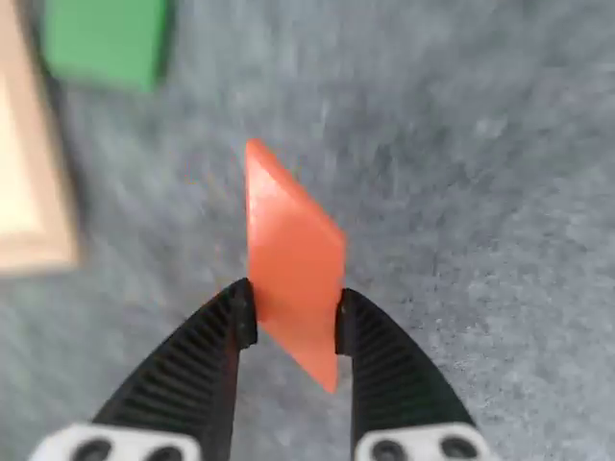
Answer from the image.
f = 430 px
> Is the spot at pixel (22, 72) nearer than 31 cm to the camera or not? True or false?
True.
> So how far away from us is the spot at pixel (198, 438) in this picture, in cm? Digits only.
7.5
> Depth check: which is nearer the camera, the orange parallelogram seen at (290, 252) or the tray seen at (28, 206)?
orange parallelogram
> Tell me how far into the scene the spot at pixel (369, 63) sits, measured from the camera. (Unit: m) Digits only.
0.166
